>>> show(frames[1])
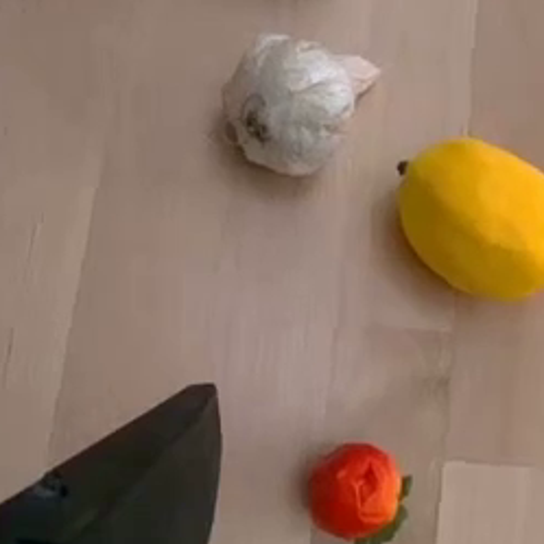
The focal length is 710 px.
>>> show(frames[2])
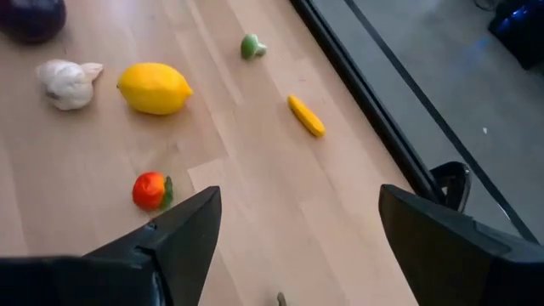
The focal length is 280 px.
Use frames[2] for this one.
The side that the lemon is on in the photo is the left.
